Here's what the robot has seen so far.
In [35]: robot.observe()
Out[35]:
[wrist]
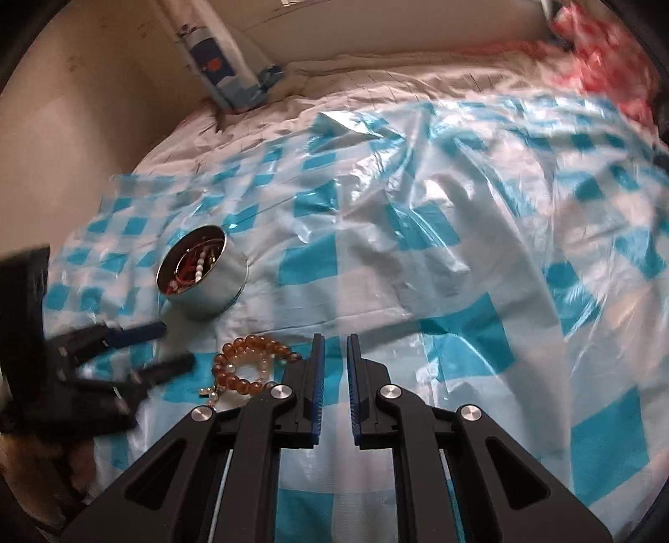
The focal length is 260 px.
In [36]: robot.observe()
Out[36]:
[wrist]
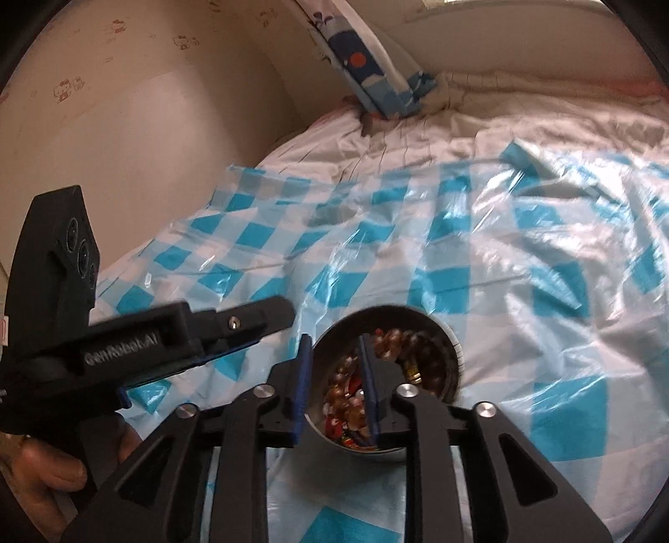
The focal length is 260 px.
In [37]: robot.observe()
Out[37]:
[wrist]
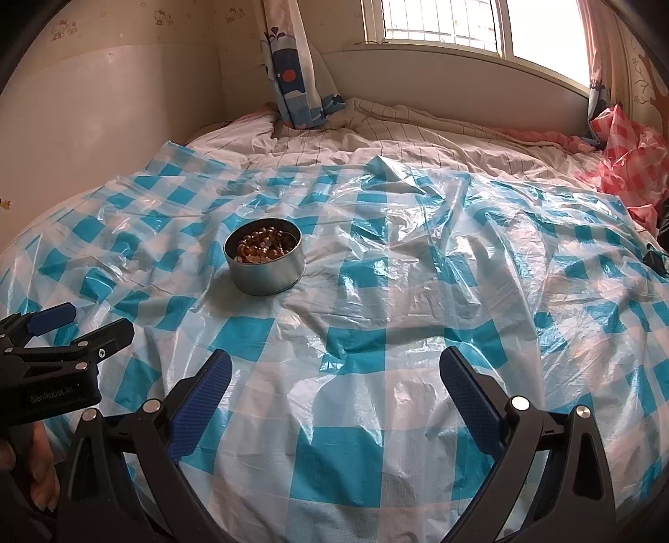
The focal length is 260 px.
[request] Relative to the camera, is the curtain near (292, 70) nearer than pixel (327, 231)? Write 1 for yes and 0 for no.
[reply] 0
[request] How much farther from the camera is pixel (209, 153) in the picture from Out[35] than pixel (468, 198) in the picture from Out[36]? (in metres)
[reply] 0.331
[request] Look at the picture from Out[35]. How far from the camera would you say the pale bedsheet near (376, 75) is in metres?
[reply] 0.592
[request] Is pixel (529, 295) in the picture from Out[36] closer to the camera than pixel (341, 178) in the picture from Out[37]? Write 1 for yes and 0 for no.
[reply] 1
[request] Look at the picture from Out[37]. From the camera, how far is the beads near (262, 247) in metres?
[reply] 0.313
